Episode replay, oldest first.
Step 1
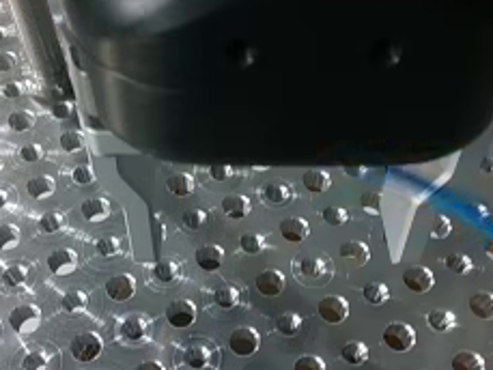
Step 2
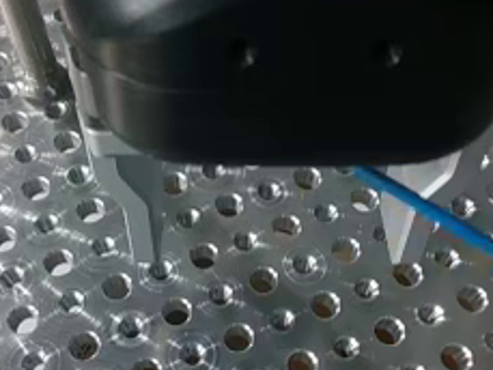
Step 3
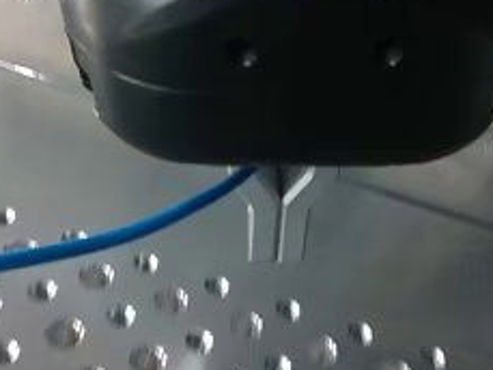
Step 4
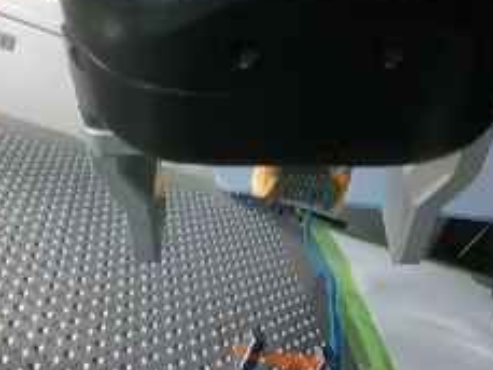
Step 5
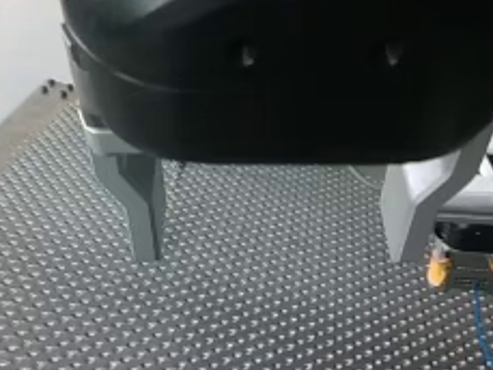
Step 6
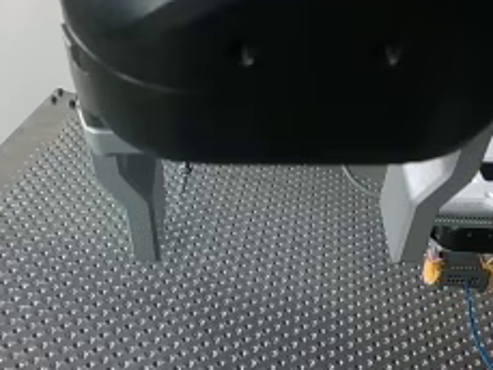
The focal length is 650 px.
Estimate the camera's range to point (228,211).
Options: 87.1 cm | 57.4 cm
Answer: 87.1 cm
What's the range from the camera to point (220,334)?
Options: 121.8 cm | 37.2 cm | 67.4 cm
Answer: 67.4 cm
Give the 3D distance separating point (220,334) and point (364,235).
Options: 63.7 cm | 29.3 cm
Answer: 29.3 cm
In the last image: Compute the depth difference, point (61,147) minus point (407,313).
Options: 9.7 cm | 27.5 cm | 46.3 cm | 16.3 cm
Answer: 16.3 cm
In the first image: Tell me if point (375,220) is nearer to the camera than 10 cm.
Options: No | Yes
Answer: No
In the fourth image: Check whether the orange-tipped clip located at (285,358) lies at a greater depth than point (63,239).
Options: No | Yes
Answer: No
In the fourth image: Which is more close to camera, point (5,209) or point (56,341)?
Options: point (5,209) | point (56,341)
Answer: point (56,341)
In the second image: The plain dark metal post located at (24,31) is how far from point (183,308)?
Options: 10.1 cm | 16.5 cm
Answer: 10.1 cm
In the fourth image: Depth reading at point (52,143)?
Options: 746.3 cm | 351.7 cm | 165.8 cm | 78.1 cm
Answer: 78.1 cm
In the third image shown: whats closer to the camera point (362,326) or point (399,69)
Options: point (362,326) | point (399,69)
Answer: point (399,69)
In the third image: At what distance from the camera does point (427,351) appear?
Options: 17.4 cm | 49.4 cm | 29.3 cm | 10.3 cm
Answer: 17.4 cm
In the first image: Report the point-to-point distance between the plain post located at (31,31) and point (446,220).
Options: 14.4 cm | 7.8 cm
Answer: 14.4 cm
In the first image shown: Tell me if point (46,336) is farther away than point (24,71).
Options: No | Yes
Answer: No
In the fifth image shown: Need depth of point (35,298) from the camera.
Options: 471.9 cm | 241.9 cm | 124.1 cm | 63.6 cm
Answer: 63.6 cm
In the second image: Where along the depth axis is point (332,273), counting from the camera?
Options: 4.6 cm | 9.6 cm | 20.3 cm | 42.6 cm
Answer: 20.3 cm
